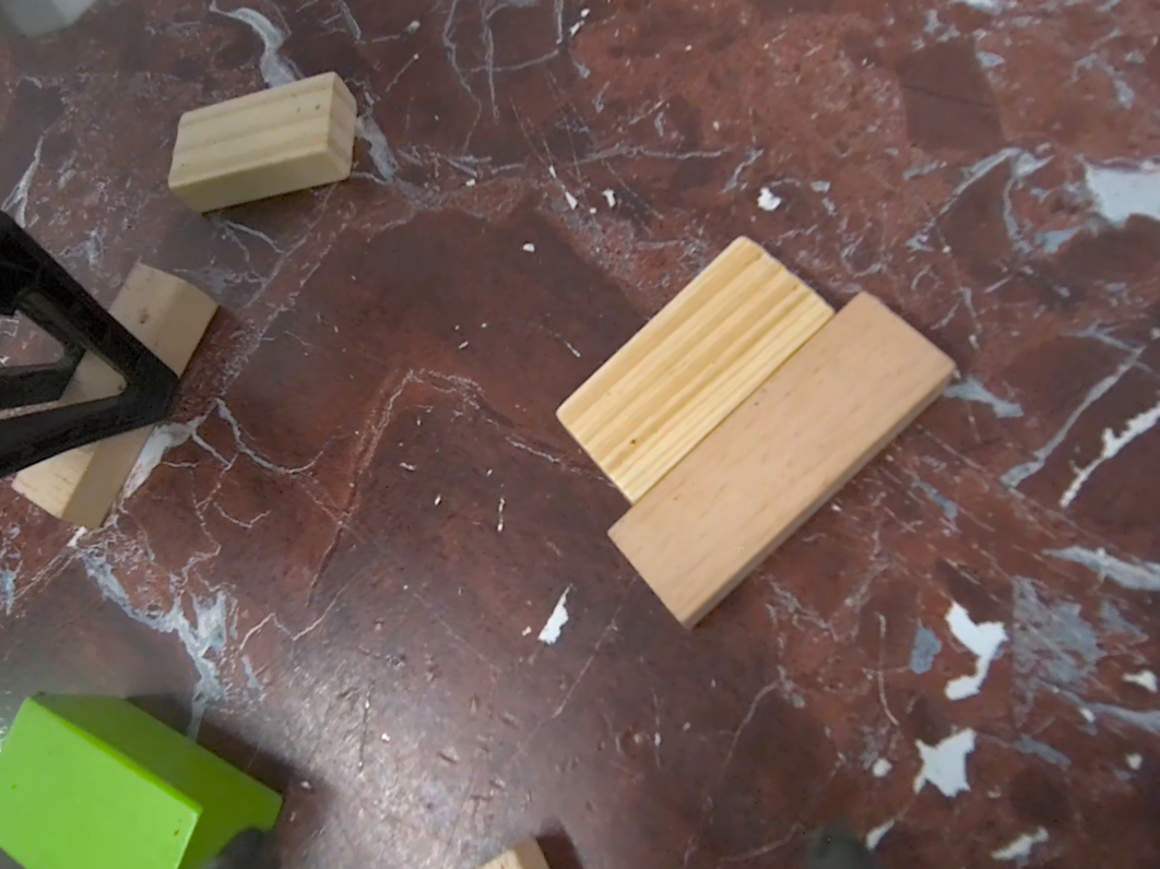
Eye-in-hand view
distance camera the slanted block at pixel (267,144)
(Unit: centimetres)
23.5 cm.
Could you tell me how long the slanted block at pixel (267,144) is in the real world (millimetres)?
64 mm.
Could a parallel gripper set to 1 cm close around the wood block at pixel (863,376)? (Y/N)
N.
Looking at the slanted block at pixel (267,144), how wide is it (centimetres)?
3.2 cm.
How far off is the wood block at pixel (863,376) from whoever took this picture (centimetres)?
15.6 cm.
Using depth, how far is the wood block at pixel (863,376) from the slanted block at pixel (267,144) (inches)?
7.4 in.
